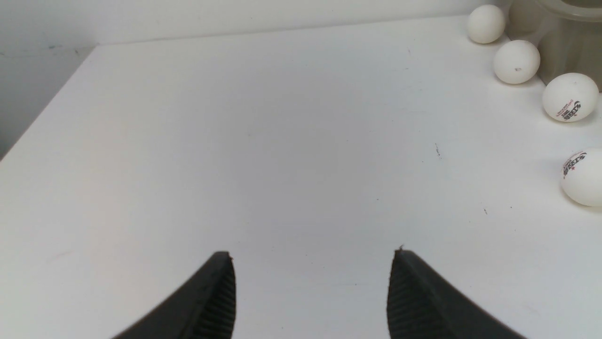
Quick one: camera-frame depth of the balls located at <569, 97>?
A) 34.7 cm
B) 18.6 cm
A)

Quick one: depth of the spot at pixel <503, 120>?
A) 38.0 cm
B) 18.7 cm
A)

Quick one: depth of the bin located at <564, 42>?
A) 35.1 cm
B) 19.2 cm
A)

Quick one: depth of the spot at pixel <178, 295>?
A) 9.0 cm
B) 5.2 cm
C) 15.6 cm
A)

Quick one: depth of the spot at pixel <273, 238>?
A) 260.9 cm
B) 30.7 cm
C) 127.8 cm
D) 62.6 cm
B)

